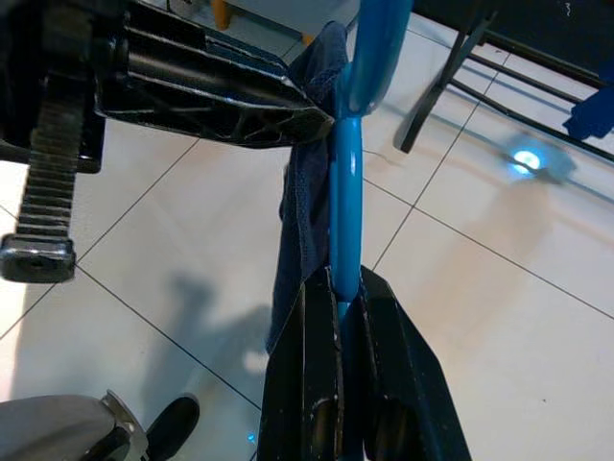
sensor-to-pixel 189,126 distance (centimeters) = 10.7
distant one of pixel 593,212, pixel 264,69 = pixel 593,212
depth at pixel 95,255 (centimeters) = 83.7
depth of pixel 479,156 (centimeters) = 92.2
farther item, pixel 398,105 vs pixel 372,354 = pixel 398,105
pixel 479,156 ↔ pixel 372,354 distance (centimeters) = 95.8
